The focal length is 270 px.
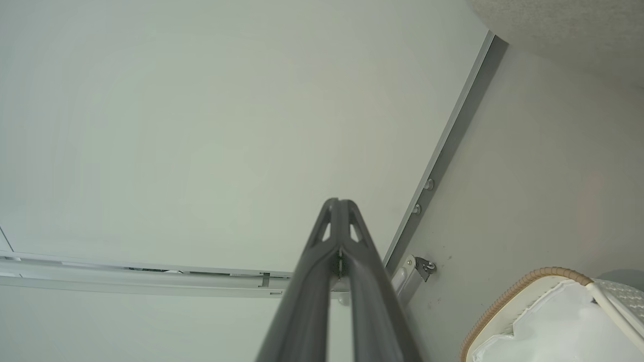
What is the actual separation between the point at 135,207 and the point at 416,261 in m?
0.794

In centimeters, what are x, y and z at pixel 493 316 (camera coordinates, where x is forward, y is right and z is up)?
(39.9, 26.7, -21.1)

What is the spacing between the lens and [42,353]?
0.562 m

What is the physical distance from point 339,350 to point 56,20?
3.172 feet

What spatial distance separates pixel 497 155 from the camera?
1.985 ft

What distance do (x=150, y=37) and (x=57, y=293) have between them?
0.686 metres

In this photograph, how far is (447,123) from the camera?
684mm

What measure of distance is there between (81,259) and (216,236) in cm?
41.3

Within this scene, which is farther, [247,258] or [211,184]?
[247,258]

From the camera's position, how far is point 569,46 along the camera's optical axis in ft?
0.741

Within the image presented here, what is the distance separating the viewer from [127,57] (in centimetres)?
54.0

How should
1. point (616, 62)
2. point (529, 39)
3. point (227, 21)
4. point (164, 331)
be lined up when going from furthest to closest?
1. point (164, 331)
2. point (227, 21)
3. point (529, 39)
4. point (616, 62)

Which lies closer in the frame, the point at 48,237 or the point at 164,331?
the point at 164,331

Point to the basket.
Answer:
[507,300]

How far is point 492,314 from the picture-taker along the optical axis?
1.304ft

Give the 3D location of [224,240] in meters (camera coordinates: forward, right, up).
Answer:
(0.827, -0.297, -0.183)

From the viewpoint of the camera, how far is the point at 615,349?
0.307m

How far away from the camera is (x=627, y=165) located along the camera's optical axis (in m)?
0.359
